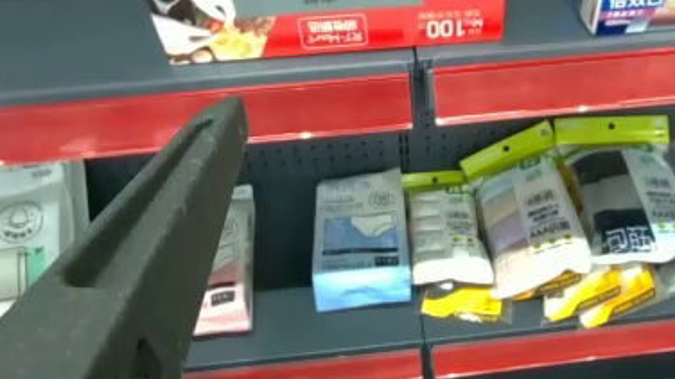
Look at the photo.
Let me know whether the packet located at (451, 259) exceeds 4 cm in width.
yes

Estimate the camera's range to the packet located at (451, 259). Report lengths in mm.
770 mm

